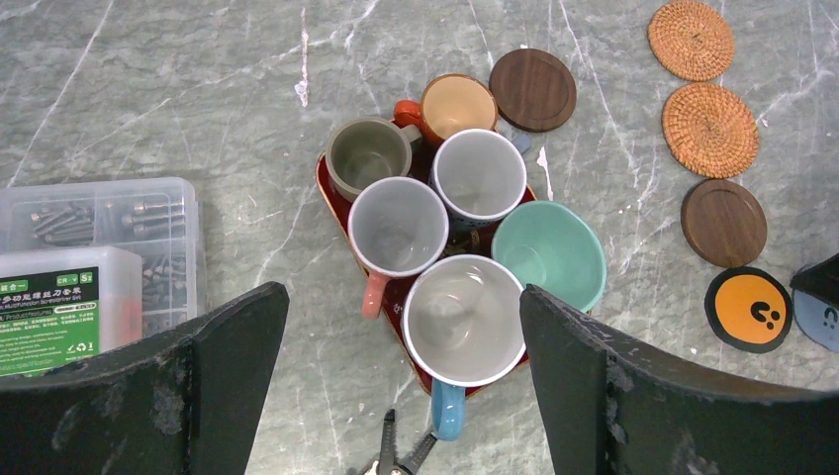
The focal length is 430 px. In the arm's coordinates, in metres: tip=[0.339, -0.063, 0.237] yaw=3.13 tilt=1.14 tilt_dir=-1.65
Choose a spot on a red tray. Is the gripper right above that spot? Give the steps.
Red tray: pixel (479, 241)
Going straight down, the gripper lands at: (375, 325)
Error right in the picture ≈ 0.091 m
Error up in the picture ≈ 0.075 m
Picture right, in the arm's axes = (cos(yaw), sin(yaw)) = (cos(3.13), sin(3.13)) = (-1.000, 0.012)
Picture up, in the arm's axes = (-sin(yaw), cos(yaw)) = (-0.012, -1.000)
Move = error right · picture right + error up · picture up = 0.091 · (-1.000, 0.012) + 0.075 · (-0.012, -1.000) = (-0.092, -0.074) m
New position = tip + move = (0.339, -0.063) + (-0.092, -0.074) = (0.247, -0.137) m
Distance to move = √((-0.092)² + (-0.074)²) = 0.118 m
Lined up (within 0.02 m)? 0.118 ≥ 0.02, so no
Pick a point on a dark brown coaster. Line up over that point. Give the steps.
Dark brown coaster: pixel (531, 79)
Going straight down, the gripper lands at: (375, 325)
Error right in the picture ≈ 0.146 m
Error up in the picture ≈ 0.242 m
Picture right, in the arm's axes = (cos(yaw), sin(yaw)) = (cos(3.13), sin(3.13)) = (-1.000, 0.012)
Picture up, in the arm's axes = (-sin(yaw), cos(yaw)) = (-0.012, -1.000)
Move = error right · picture right + error up · picture up = 0.146 · (-1.000, 0.012) + 0.242 · (-0.012, -1.000) = (-0.149, -0.240) m
New position = tip + move = (0.339, -0.063) + (-0.149, -0.240) = (0.190, -0.303) m
Distance to move = √((-0.149)² + (-0.240)²) = 0.282 m
Lined up to begin with (within 0.02 m)? 0.282 ≥ 0.02, so no
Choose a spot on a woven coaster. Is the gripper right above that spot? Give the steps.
Woven coaster: pixel (708, 126)
Going straight down, the gripper lands at: (375, 325)
Error right in the picture ≈ 0.339 m
Error up in the picture ≈ 0.209 m
Picture right, in the arm's axes = (cos(yaw), sin(yaw)) = (cos(3.13), sin(3.13)) = (-1.000, 0.012)
Picture up, in the arm's axes = (-sin(yaw), cos(yaw)) = (-0.012, -1.000)
Move = error right · picture right + error up · picture up = 0.339 · (-1.000, 0.012) + 0.209 · (-0.012, -1.000) = (-0.342, -0.205) m
New position = tip + move = (0.339, -0.063) + (-0.342, -0.205) = (-0.003, -0.268) m
Distance to move = √((-0.342)² + (-0.205)²) = 0.399 m
Lined up (within 0.02 m)? 0.399 ≥ 0.02, so no
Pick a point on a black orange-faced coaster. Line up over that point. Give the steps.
Black orange-faced coaster: pixel (747, 297)
Going straight down, the gripper lands at: (375, 325)
Error right in the picture ≈ 0.359 m
Error up in the picture ≈ 0.032 m
Picture right, in the arm's axes = (cos(yaw), sin(yaw)) = (cos(3.13), sin(3.13)) = (-1.000, 0.012)
Picture up, in the arm's axes = (-sin(yaw), cos(yaw)) = (-0.012, -1.000)
Move = error right · picture right + error up · picture up = 0.359 · (-1.000, 0.012) + 0.032 · (-0.012, -1.000) = (-0.359, -0.028) m
New position = tip + move = (0.339, -0.063) + (-0.359, -0.028) = (-0.020, -0.091) m
Distance to move = √((-0.359)² + (-0.028)²) = 0.360 m
Lined up to begin with (within 0.02 m)? 0.360 ≥ 0.02, so no
